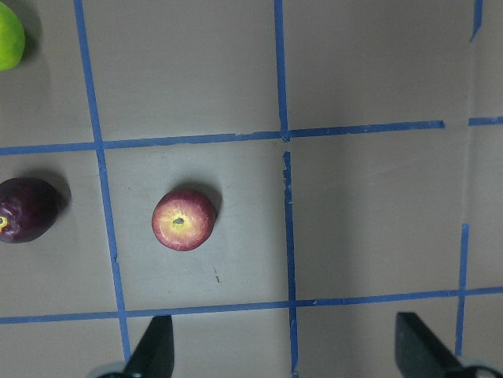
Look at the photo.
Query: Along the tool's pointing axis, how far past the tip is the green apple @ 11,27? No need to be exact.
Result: That'd be 10 inches.
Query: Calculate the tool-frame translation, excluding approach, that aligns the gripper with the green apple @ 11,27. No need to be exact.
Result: The gripper should go 11 inches left and 8 inches up.
